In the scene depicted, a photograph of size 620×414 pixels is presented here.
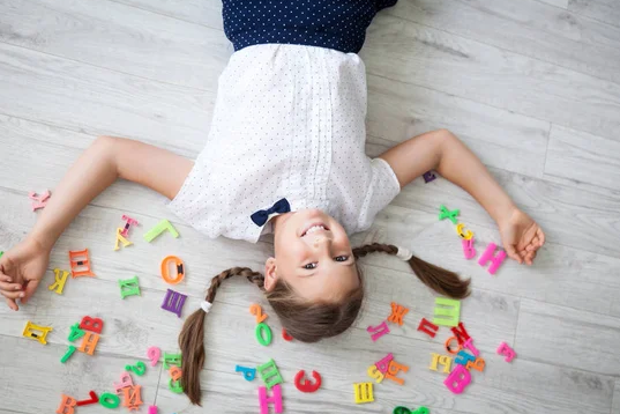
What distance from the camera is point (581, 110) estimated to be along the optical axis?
4.89ft

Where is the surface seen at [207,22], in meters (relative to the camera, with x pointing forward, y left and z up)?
(1.30, 0.25, 0.45)

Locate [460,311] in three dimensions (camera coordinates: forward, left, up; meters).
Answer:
(1.34, -0.38, -0.26)

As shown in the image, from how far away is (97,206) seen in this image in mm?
1208

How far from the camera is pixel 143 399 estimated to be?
1.17 meters

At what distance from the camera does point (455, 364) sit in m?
1.32

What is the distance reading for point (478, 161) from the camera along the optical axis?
4.42ft

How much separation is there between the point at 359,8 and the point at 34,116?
0.77 m

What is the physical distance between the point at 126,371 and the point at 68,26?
2.60 ft

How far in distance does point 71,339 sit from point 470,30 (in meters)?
1.25

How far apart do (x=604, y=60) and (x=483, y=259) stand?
2.29 feet

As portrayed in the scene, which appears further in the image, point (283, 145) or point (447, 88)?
point (447, 88)

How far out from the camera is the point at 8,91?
3.92 ft

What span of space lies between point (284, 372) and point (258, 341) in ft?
0.32

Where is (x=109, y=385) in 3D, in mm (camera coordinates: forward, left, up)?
(1163, 438, -389)

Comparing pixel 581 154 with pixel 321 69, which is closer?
pixel 321 69

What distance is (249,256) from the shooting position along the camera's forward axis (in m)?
1.25

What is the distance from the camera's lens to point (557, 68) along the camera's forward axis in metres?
1.49

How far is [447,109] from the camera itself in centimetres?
141

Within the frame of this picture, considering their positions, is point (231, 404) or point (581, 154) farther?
point (581, 154)

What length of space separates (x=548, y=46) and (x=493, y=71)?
0.63 ft
